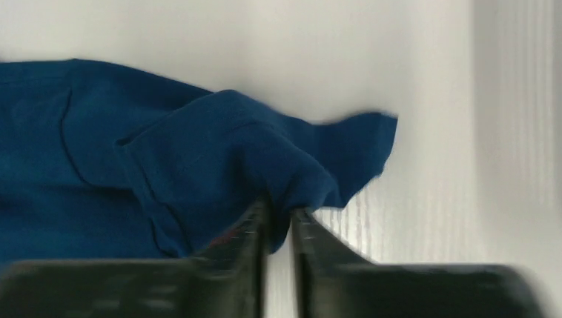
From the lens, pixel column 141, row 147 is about 0.16 m away.
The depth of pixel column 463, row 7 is 0.18 m.
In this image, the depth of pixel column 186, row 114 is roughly 0.15 m.
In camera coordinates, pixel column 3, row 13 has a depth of 0.18 m.
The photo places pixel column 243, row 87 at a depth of 0.18 m.
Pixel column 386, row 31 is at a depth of 0.18 m.
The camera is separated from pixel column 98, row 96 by 0.17 m.
